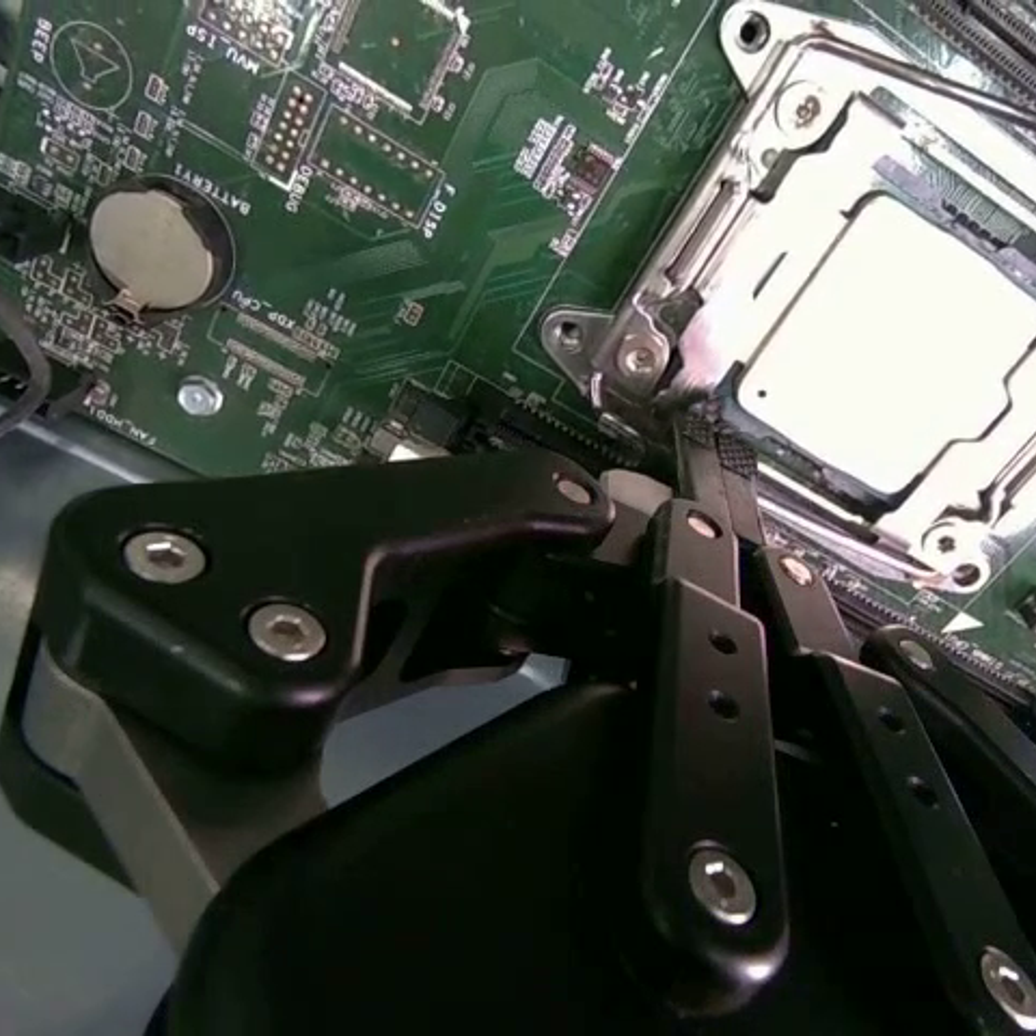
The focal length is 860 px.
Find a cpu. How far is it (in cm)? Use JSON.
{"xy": [885, 344], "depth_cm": 14.4}
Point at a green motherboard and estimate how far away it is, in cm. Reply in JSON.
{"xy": [486, 132], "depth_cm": 13.6}
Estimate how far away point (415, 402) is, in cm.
15.7
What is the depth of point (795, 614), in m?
0.11
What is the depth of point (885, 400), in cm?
14.9
